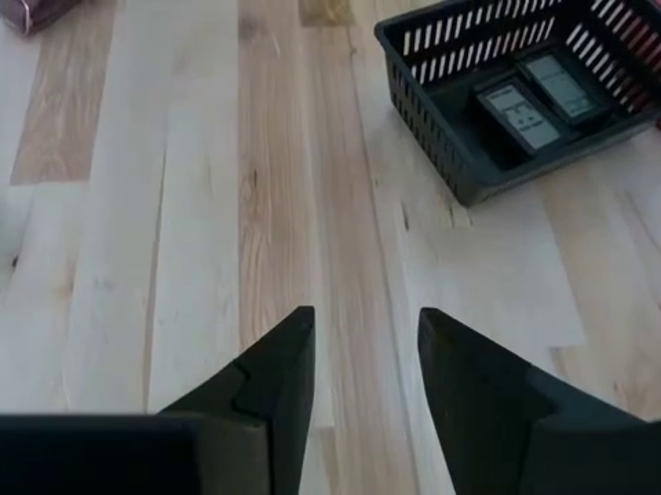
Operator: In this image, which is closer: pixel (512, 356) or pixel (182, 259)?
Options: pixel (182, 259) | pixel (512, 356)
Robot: pixel (512, 356)
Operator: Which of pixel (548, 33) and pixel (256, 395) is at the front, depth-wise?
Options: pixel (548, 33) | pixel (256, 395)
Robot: pixel (256, 395)
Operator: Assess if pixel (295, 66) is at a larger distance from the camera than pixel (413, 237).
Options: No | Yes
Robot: Yes
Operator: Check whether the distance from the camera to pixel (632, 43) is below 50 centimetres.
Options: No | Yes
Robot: Yes
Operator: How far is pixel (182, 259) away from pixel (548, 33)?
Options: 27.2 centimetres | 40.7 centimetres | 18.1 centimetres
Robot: 27.2 centimetres
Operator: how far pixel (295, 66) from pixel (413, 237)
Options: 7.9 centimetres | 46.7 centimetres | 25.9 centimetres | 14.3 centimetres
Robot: 14.3 centimetres
